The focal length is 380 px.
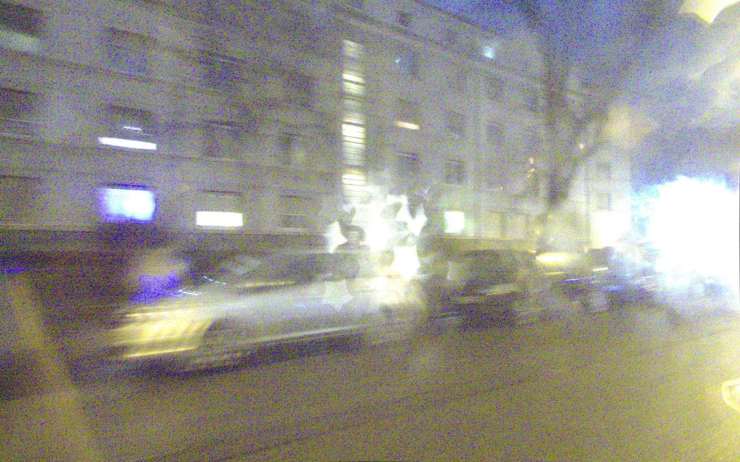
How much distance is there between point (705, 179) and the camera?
136 ft

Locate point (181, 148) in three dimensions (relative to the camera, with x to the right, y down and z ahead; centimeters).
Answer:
(-820, -352, 1625)

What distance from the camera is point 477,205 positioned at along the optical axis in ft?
82.6

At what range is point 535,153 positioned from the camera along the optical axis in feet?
93.7

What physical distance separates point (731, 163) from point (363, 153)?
43933 millimetres

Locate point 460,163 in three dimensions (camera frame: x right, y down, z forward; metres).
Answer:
(5.76, -4.43, 24.81)

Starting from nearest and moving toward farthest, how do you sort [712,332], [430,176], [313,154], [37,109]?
[712,332] < [37,109] < [313,154] < [430,176]

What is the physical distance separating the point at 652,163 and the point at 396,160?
41004 millimetres

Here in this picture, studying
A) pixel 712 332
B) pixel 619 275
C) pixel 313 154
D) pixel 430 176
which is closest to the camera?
pixel 712 332

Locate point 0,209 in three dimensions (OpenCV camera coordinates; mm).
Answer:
(-13173, -817, 13425)

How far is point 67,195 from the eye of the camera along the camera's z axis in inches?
561

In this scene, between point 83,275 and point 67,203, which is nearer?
point 83,275

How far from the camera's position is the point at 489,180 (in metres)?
28.5

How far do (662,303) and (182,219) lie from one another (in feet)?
55.4

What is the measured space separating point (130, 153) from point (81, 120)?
1.89 m

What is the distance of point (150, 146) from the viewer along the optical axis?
51.5ft

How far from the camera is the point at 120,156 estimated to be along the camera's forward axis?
15.1m

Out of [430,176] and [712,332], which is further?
[430,176]

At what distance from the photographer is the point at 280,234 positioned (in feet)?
60.2

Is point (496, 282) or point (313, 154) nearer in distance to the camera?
point (496, 282)

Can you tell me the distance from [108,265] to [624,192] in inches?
1717

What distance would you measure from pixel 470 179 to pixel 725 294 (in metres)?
15.5

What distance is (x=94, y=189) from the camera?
48.2 ft
